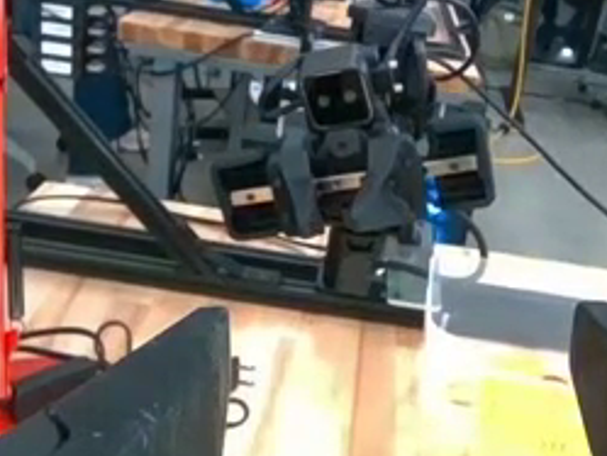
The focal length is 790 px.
Prompt: What is the depth separation between pixel column 374, row 108 and pixel column 315, row 296, the farther of the two? In cm, please. Roughly is fine.
Response: That's about 20 cm.

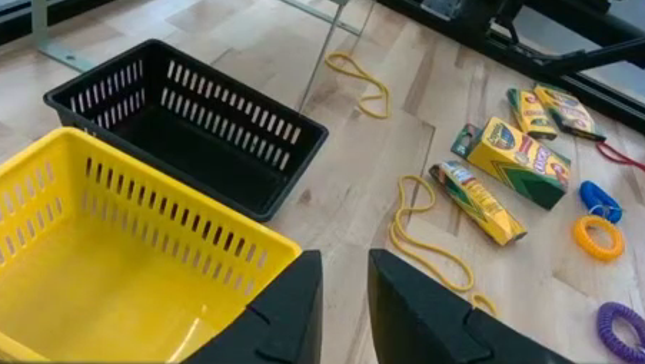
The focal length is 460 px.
Prompt: What is the depth separation between pixel column 229, row 248 and pixel column 631, row 231, the farther of the two? In cm, please. Roughly is fine.
Response: That's about 25 cm.

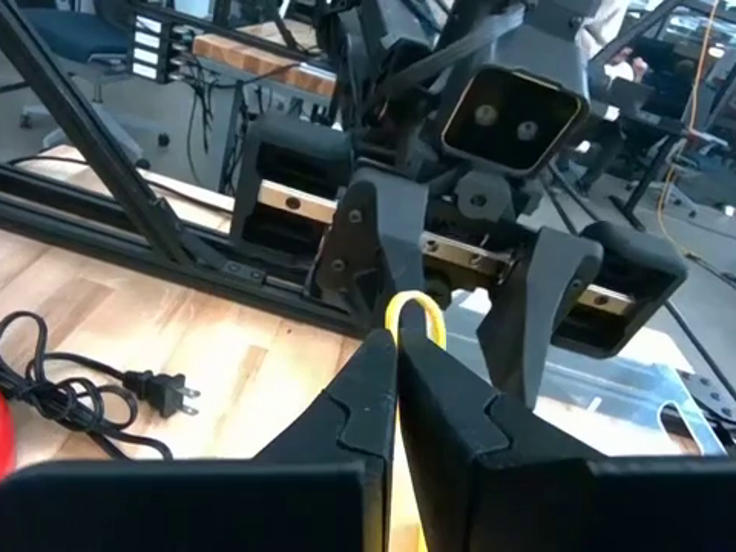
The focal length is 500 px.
Prompt: What is the depth separation between pixel column 25, row 402 and pixel column 658, row 134, the farther of the two? In cm, please. Roughly is fine.
Response: That's about 355 cm.

